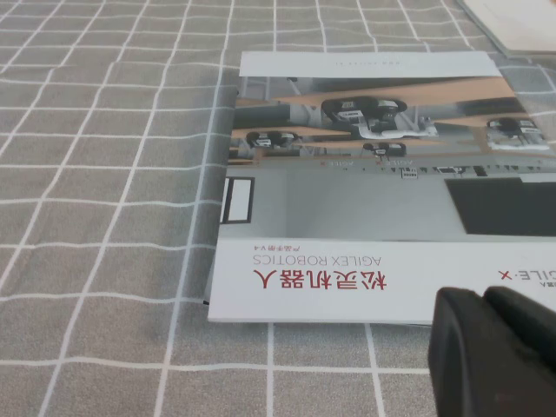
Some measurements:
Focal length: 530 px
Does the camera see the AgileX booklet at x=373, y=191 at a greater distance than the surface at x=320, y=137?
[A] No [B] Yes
[A]
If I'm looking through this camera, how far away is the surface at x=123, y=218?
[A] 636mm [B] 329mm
[B]
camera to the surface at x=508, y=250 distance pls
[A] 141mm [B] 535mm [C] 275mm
[C]
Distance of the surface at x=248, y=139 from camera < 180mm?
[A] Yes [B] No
[B]
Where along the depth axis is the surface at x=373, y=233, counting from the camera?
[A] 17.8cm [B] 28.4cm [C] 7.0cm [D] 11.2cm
[B]
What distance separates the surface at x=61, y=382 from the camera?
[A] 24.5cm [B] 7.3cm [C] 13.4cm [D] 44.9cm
[A]
